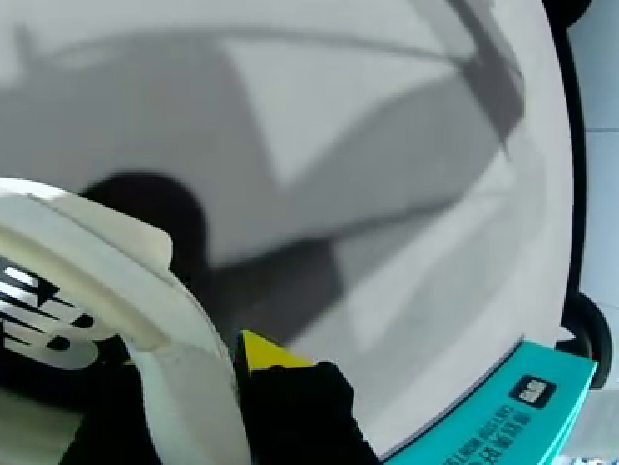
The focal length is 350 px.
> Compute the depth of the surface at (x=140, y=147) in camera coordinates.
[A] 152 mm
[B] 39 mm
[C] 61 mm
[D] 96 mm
A
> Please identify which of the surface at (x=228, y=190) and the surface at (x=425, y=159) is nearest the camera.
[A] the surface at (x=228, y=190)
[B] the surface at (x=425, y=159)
A
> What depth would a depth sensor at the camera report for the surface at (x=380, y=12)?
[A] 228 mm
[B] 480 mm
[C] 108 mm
A
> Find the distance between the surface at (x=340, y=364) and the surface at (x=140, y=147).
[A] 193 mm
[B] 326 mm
A
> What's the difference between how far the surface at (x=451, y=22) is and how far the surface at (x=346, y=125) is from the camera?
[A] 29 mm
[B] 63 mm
B
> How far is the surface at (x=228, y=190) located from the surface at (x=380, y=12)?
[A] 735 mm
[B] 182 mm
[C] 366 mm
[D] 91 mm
B
